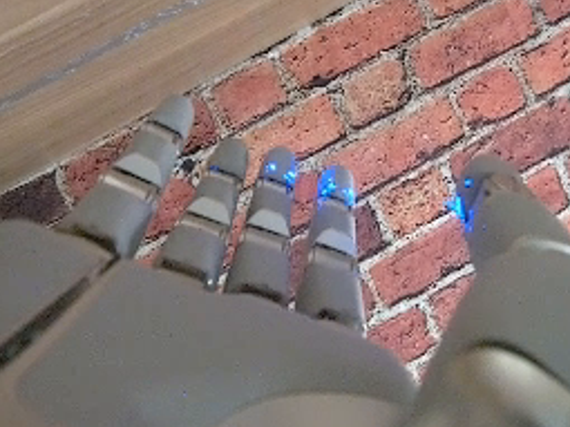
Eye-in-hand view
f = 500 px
Give me the depth of the point at (555, 59).
A: 63.0 cm
B: 29.2 cm

A

Verify: the point at (287, 21) has smaller depth from the camera than the point at (410, 345).
A: Yes
B: No

A

How much greater is the camera distance to the point at (121, 135) than to the point at (106, 72)?
A: 30.1 cm
B: 43.5 cm
C: 14.5 cm
D: 20.9 cm

D

Tell me the distance between the camera and the point at (231, 92).
A: 109.0 cm
B: 193.3 cm
C: 342.9 cm
D: 61.4 cm

D

How far does the point at (106, 72) sit from the point at (231, 92)?
A: 22.6 cm
B: 8.0 cm
C: 13.4 cm
D: 4.8 cm

A

